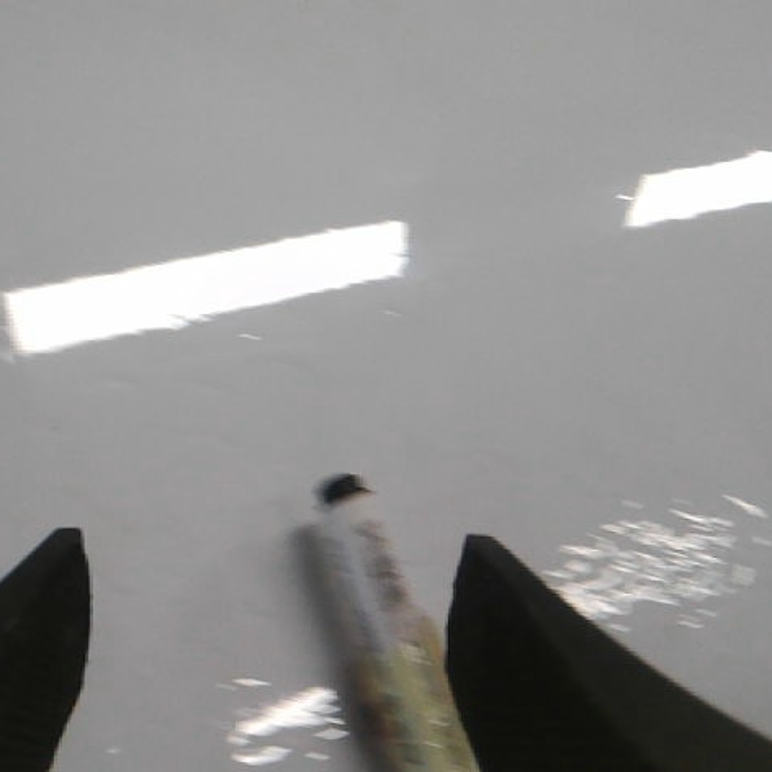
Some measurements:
Query: Say how the jaws should travel, in their own frame, to arrive at the marker. A rough figure will do. Answer in a sentence.
Result: The move that takes the tool tip to the marker, in its own frame, is 34 millimeters right, 75 millimeters down and 79 millimeters forward.
